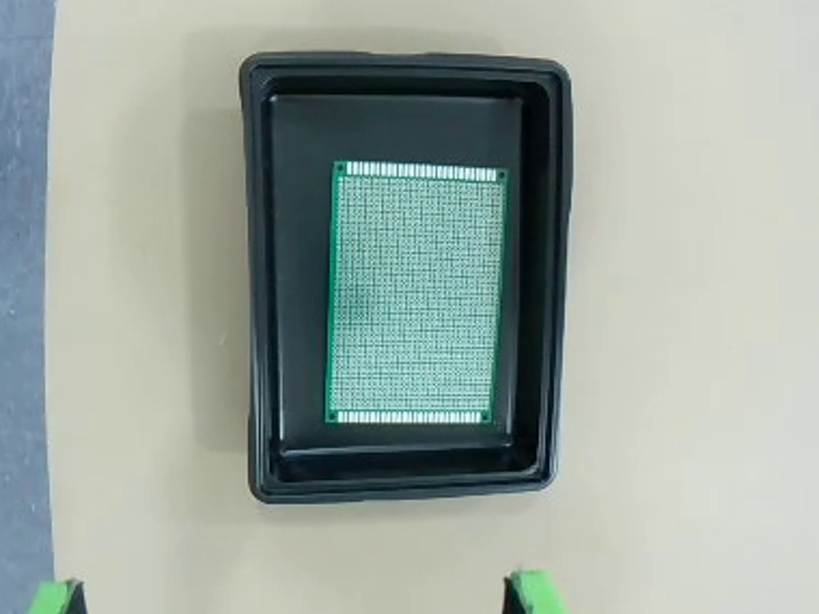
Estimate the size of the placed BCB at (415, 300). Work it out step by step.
True size ≈ 11.9 cm
Endpoints: (410, 422), (421, 164)
Size in pixels = √((421 − 410)² + (422 − 164)²) = 258 px
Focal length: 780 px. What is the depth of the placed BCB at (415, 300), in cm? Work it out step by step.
Depth = focal length × true size / size in pixels = 780 × 11.9 / 258 = 36.0 cm
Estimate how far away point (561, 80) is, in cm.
29.8
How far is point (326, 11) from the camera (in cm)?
32.1
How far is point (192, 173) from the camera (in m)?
0.335
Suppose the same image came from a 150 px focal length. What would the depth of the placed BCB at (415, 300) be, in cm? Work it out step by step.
Depth = focal length × true size / size in pixels = 150 × 11.9 / 258 = 6.9 cm
